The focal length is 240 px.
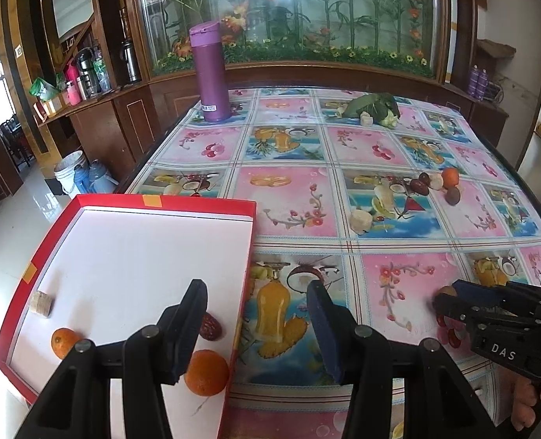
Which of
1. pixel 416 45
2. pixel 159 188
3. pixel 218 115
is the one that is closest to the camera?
pixel 159 188

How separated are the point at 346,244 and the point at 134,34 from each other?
1513 millimetres

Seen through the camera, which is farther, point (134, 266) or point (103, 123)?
point (103, 123)

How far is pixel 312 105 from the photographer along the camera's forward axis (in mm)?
517

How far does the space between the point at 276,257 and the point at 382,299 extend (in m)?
0.110

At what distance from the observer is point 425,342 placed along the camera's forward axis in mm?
67

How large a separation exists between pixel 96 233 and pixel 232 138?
11.03 inches

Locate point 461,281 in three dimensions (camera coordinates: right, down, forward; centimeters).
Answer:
(18.9, 6.0, 17.7)

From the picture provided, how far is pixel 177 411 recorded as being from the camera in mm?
127

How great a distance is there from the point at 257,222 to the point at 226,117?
31.7cm

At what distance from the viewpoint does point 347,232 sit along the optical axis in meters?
0.254

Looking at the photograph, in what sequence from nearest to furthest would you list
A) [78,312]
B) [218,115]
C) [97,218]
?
[78,312] < [97,218] < [218,115]

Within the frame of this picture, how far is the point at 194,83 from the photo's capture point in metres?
1.158

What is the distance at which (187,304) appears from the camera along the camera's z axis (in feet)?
0.307

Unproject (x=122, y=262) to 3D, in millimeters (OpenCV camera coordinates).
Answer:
(-156, 45, 218)

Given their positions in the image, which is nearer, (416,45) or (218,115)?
(218,115)

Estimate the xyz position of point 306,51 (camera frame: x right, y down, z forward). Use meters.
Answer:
(0.212, -0.923, 1.089)

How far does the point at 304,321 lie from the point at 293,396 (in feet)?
0.213

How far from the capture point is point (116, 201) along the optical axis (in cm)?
26.3

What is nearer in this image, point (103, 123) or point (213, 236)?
point (213, 236)

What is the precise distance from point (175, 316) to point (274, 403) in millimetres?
118

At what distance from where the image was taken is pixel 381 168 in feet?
1.100

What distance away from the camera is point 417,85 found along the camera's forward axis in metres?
1.077
